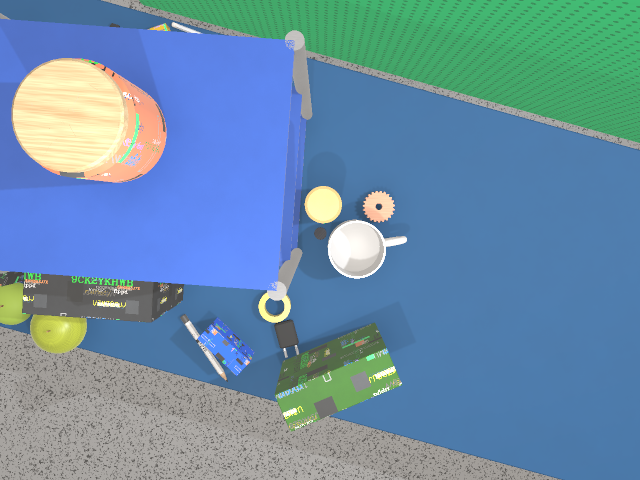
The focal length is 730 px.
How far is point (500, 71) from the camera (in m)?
1.670
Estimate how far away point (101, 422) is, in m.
2.080
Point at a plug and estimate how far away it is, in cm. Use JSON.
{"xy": [286, 335], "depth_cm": 116.2}
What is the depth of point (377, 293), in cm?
117.2
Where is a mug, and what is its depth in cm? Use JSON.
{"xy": [359, 248], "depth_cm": 116.5}
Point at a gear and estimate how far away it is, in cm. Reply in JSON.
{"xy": [384, 209], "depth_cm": 114.4}
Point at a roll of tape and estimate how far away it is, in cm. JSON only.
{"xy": [270, 316], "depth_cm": 115.5}
